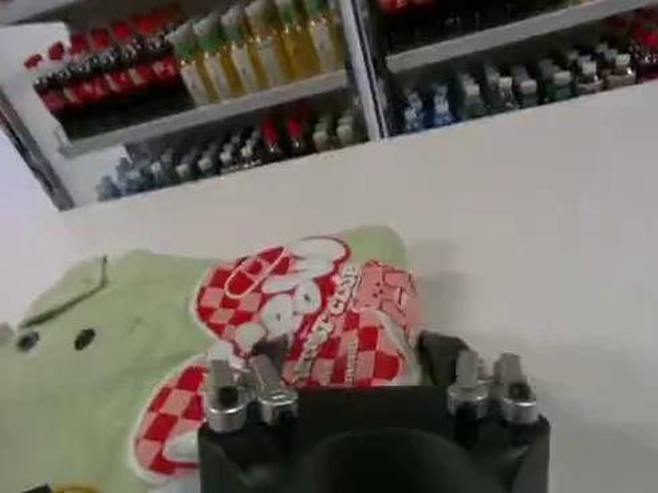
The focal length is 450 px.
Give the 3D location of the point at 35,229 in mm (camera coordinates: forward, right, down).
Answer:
(571, -369, -21)

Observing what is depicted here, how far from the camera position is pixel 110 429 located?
0.24 m

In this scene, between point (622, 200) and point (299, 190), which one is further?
point (299, 190)

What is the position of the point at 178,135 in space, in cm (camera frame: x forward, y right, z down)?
(152.0, -50.4, -37.1)

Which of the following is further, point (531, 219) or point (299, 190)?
point (299, 190)

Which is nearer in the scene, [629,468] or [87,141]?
[629,468]

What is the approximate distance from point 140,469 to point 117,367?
0.09 meters

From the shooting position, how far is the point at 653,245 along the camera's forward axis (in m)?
0.25

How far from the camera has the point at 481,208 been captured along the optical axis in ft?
1.08

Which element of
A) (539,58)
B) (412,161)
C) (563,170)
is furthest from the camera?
(539,58)

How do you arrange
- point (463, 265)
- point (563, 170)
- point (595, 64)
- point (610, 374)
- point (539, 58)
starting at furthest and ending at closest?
1. point (539, 58)
2. point (595, 64)
3. point (563, 170)
4. point (463, 265)
5. point (610, 374)

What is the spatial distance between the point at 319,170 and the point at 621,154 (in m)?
0.27

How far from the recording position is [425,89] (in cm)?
131.3

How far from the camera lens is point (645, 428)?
0.17 metres

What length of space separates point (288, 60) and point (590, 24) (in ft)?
2.71

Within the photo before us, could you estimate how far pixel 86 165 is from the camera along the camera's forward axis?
2063 millimetres

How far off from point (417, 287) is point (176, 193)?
0.36m

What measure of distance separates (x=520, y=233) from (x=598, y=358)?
109mm

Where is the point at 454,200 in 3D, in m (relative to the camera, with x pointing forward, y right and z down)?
(0.348, 0.100, -0.036)

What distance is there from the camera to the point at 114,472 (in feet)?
0.73

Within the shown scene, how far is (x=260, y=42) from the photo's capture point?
45.00 inches

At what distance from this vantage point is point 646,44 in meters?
1.02

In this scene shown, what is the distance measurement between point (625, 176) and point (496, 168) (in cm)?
9.5
